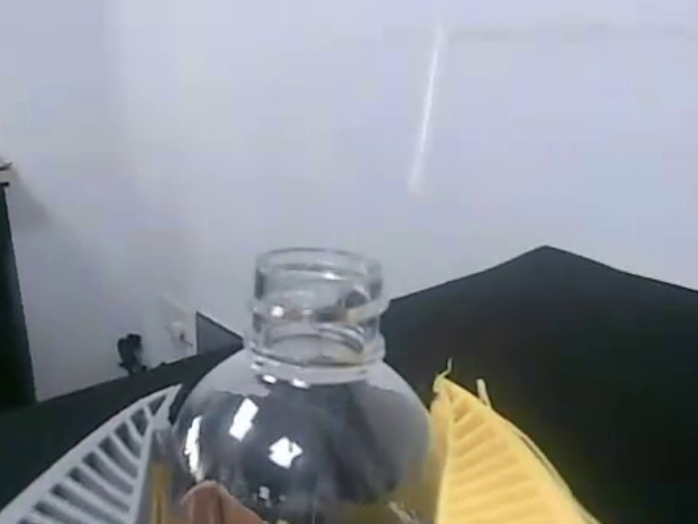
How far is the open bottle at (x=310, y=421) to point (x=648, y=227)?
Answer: 78.0 cm
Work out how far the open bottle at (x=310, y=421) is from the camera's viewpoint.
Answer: 10.5 cm
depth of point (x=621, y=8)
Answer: 79.2 cm
